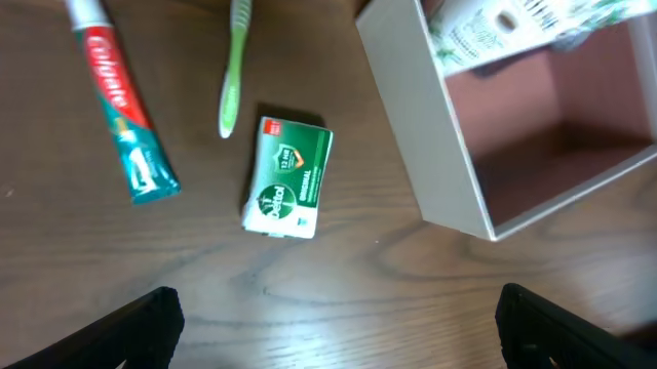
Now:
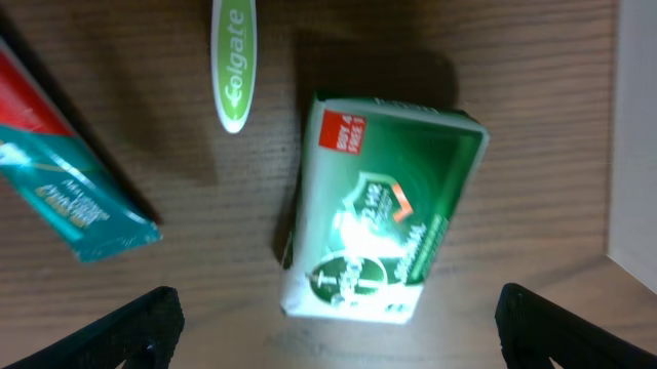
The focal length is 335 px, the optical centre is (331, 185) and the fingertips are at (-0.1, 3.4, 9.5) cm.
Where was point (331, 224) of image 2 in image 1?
[268, 169]
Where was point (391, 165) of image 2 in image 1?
[293, 141]
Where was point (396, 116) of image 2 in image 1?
[293, 123]
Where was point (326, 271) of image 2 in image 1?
[266, 195]
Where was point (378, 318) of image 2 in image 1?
[295, 231]
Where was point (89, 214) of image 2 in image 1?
[148, 173]
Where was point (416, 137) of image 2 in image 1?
[302, 130]
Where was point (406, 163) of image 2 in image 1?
[299, 140]
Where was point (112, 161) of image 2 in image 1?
[164, 151]
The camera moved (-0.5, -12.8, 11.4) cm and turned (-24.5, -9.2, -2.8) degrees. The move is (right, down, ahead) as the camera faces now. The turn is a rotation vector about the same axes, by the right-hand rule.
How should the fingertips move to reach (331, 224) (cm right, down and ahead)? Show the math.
Match in image 1: (268, 169)
Lens distortion: small
Corrected for the turn = (268, 169) rotated by (24.5, 9.2, 2.8) degrees = (324, 12)
Shift in y = 12 - 224 = -212 px
Pixels from centre = 12 - 185 = -173 px
Depth = (focal length · move down - pixels from centre · move ahead) / shift = (335 · (-12.8) - (-173) · 11.4) / (-212) = (-4288 - (-1972.2)) / (-212) = -2315.8 / (-212) = 10.9 cm
Right of the camera = (x - centre x) · depth / focal length = (331 - 331) · 10.9 / 335 = 0.0 cm
Down from the camera = (y - centre y) · depth / focal length = (224 - 185) · 10.9 / 335 = 1.3 cm
Offset = (right, down, depth) - fingertips = (0.0, 1.3, 10.9) - (-0.1, 3.4, 9.5) = (0.1, -2.1, 1.4) cm
If I closed now, would that point be between the fingertips? no
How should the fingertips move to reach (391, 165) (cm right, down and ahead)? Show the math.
Match in image 1: (293, 141)
Lens distortion: small
Corrected for the turn = (293, 141) rotated by (24.5, 9.2, 2.8) degrees = (353, -25)
Shift in y = -25 - 165 = -190 px
Pixels from centre = -25 - 185 = -210 px
Depth = (focal length · move down - pixels from centre · move ahead) / shift = (335 · (-12.8) - (-210) · 11.4) / (-190) = (-4288 - (-2394)) / (-190) = -1894 / (-190) = 10.0 cm
Right of the camera = (x - centre x) · depth / focal length = (391 - 331) · 10.0 / 335 = 1.8 cm
Down from the camera = (y - centre y) · depth / focal length = (165 - 185) · 10.0 / 335 = -0.6 cm
Offset = (right, down, depth) - fingertips = (1.8, -0.6, 10.0) - (-0.1, 3.4, 9.5) = (1.9, -4.0, 0.5) cm
If I closed now, would that point be between the fingertips? no
